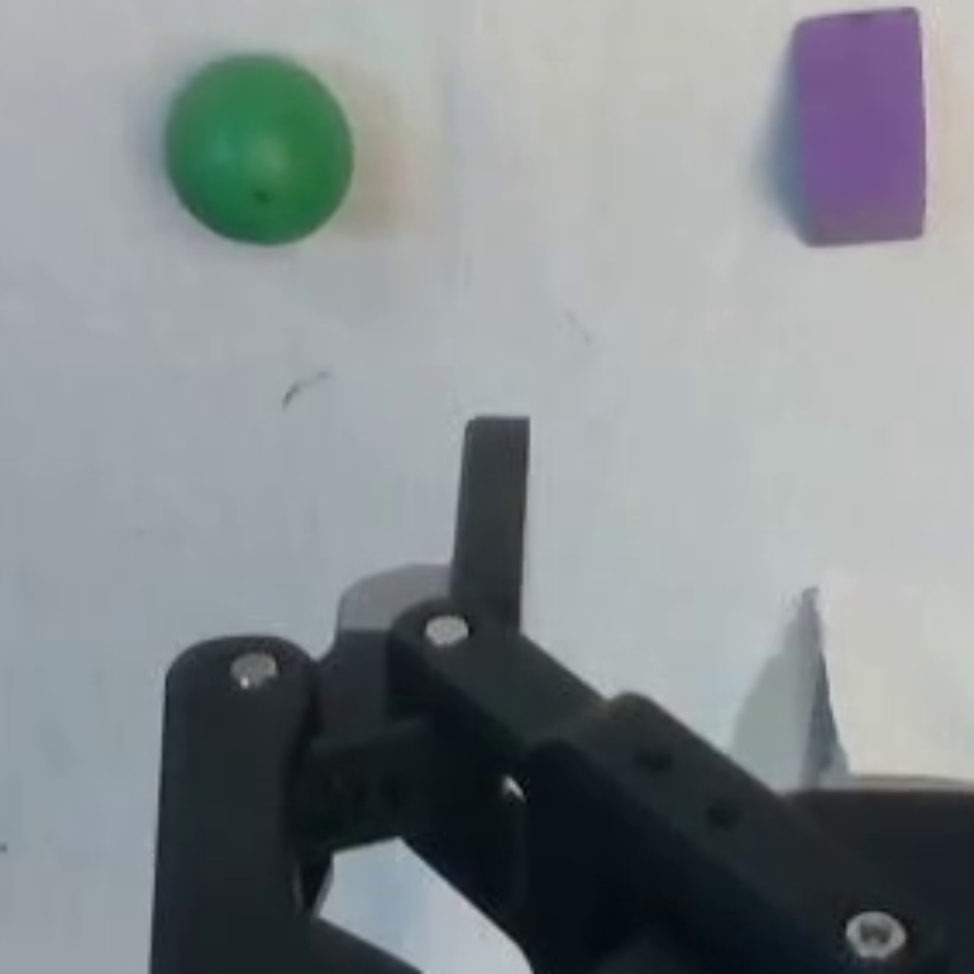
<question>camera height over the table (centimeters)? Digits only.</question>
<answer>47.9</answer>
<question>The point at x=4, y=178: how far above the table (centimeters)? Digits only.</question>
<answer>0.0</answer>
